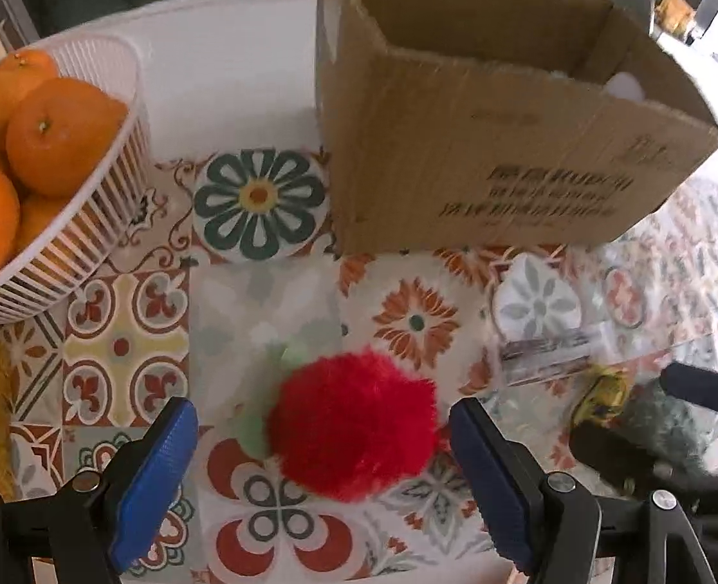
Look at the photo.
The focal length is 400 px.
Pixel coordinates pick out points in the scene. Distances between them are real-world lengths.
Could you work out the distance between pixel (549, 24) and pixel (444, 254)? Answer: approximately 203 mm
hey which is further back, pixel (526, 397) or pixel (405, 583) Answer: pixel (526, 397)
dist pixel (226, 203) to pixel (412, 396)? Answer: approximately 180 mm
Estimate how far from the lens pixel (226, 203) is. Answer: approximately 257 mm
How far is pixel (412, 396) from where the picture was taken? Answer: approximately 170 mm
